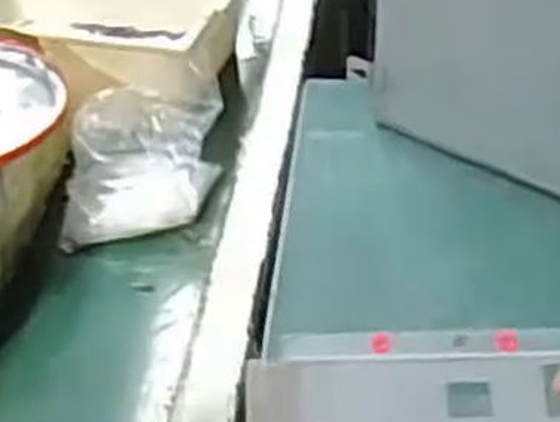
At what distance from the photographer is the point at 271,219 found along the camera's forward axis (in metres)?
0.995

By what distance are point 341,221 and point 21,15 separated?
0.572m

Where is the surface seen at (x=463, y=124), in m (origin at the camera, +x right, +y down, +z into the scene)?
(0.181, -0.085, 1.072)

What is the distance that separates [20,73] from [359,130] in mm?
365

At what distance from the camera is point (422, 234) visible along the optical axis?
0.968m

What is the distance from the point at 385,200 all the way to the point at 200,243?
0.176 metres

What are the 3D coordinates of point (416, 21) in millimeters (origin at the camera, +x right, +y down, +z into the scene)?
(130, -182, 1039)

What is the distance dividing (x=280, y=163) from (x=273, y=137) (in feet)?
0.143

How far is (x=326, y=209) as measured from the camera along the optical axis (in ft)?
3.232

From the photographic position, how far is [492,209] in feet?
3.302

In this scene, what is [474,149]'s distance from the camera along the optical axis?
1.076 metres

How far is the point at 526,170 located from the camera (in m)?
1.057

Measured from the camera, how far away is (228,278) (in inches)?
36.51

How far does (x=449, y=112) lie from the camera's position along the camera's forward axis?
1.072 meters

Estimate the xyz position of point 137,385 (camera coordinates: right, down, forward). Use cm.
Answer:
(-11.1, 13.6, 83.7)

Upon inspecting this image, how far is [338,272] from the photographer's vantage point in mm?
912

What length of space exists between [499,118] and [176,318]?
38.1 cm

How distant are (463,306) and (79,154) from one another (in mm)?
388

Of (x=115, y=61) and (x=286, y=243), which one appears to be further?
(x=115, y=61)
